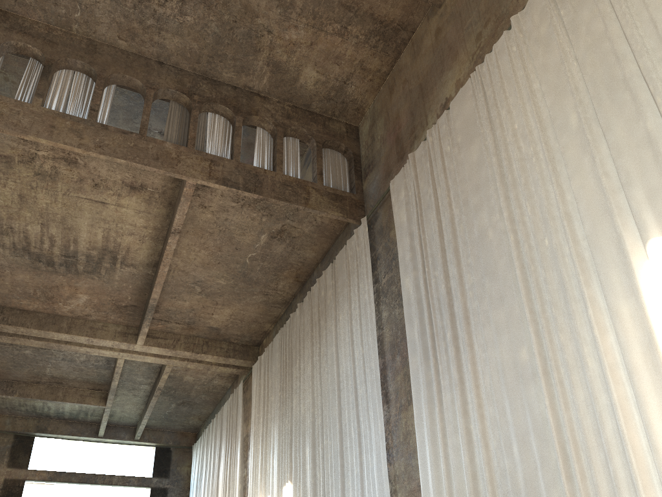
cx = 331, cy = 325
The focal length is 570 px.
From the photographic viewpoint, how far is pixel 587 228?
19.1 feet

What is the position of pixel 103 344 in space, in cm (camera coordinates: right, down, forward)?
(-645, 54, 1607)

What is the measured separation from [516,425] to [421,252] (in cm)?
349

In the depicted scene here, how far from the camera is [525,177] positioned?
692 cm

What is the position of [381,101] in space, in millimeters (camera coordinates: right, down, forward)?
(1055, -4713, 11960)

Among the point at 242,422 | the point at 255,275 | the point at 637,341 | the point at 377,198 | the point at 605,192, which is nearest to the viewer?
the point at 637,341

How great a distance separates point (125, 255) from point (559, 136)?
10.1 metres

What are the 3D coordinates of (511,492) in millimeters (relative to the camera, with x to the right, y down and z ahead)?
(1980, 1832, 6226)

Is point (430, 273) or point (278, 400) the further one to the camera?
point (278, 400)

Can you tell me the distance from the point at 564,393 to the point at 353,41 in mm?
8403

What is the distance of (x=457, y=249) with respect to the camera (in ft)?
26.4

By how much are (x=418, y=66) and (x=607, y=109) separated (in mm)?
5497

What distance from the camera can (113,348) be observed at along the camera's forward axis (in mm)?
16521

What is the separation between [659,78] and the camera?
5.31 meters

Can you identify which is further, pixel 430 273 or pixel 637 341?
pixel 430 273

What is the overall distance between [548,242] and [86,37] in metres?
9.51

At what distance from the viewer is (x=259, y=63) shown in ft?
37.5

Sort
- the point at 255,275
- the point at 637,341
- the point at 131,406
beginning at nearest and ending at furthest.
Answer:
the point at 637,341 < the point at 255,275 < the point at 131,406

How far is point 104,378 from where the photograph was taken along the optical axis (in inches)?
766

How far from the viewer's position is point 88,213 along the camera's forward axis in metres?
11.9

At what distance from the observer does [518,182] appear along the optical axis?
709 cm

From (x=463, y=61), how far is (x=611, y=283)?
17.5ft
